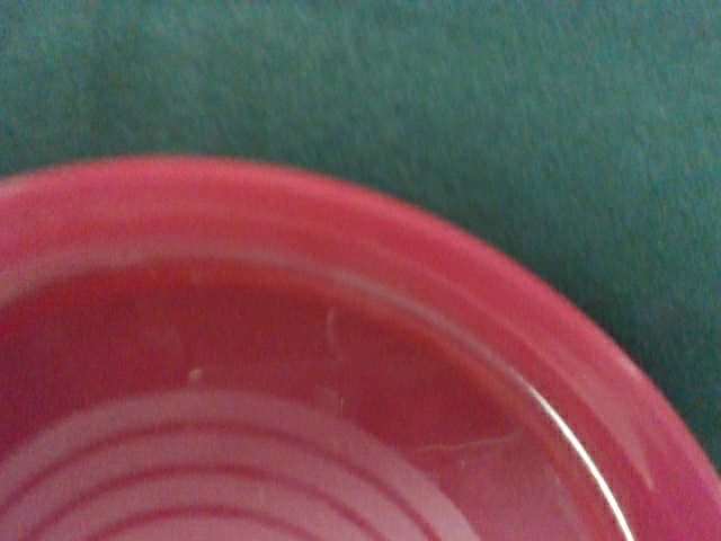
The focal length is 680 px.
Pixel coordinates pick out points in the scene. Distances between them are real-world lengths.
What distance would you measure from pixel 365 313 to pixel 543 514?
4.7 centimetres

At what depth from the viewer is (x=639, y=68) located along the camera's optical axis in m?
0.122

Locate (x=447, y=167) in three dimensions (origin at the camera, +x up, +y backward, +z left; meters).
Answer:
(0.019, -0.122, -0.015)

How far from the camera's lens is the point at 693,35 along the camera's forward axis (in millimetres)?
121

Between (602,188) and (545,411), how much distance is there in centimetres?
4.1

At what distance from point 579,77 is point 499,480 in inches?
2.84

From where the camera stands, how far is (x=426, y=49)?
0.122 metres

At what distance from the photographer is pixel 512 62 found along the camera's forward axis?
12.2cm

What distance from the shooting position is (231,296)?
0.118 metres

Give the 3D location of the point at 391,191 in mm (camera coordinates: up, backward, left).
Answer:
(14, -122, -5)

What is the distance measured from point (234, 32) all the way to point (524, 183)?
5.8cm

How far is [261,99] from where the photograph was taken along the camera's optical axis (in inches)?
4.83

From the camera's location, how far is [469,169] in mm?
122

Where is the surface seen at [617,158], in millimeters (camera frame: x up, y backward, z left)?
(20, -122, -45)

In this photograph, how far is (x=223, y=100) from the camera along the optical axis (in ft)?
0.403

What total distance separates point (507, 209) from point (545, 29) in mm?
32

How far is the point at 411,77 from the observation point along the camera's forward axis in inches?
4.81
